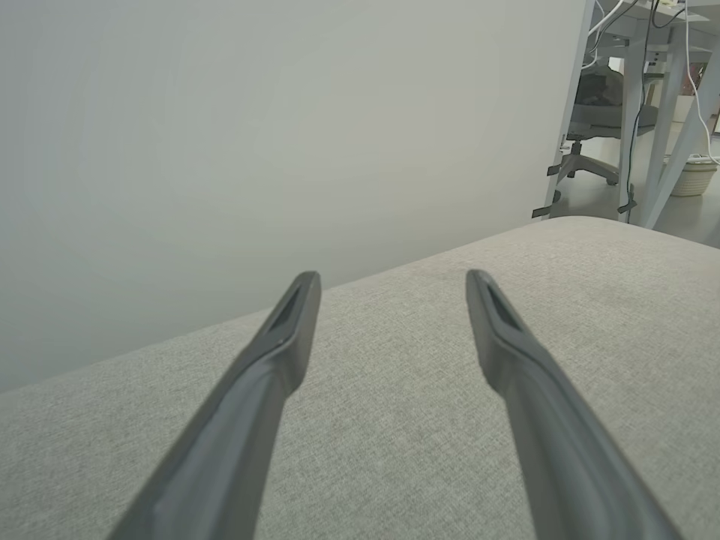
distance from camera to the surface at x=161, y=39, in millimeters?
359 millimeters.
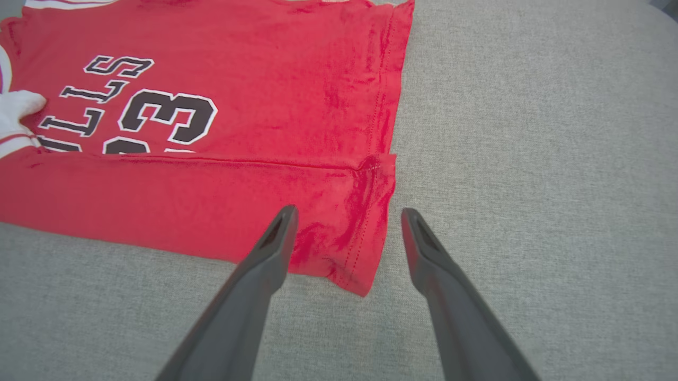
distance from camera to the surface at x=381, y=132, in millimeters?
186 millimeters.
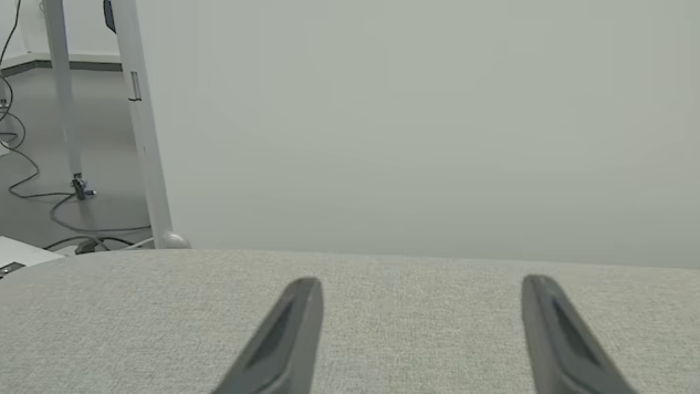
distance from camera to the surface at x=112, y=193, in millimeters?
1383 millimeters.
